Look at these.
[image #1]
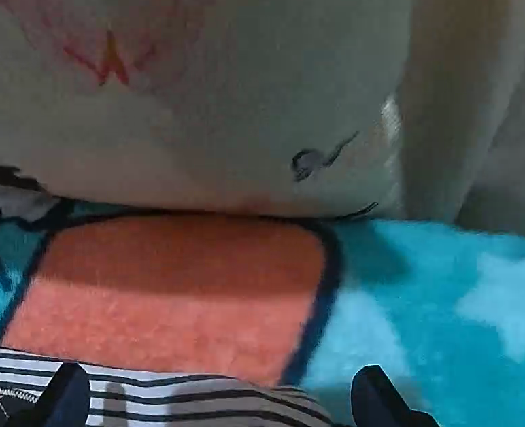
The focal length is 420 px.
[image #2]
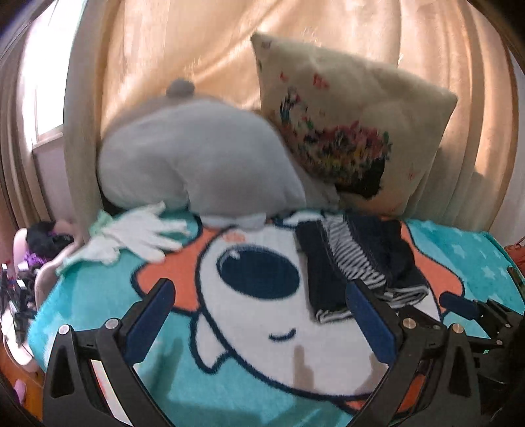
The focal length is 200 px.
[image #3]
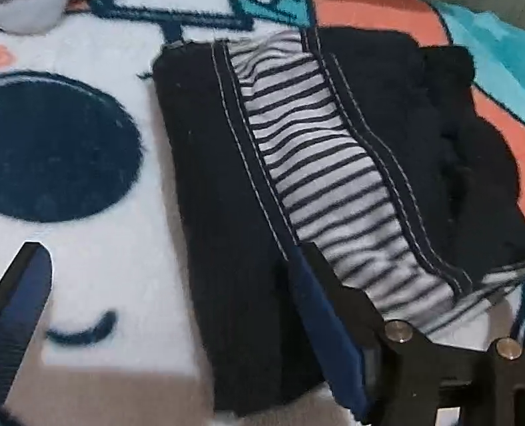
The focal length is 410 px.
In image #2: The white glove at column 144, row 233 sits 25.5 centimetres from the camera.
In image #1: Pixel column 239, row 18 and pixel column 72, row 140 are 5.8 centimetres apart.
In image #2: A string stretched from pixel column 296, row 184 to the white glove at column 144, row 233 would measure 24.8 centimetres.
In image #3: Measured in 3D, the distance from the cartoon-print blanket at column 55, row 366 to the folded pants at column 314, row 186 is 10.8 centimetres.
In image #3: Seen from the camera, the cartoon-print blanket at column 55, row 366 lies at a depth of 12.1 centimetres.
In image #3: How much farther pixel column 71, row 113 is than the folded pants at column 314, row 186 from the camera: 3.8 centimetres.
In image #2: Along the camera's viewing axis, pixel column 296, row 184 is 32.3 centimetres out.
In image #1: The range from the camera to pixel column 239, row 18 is 7.1 centimetres.
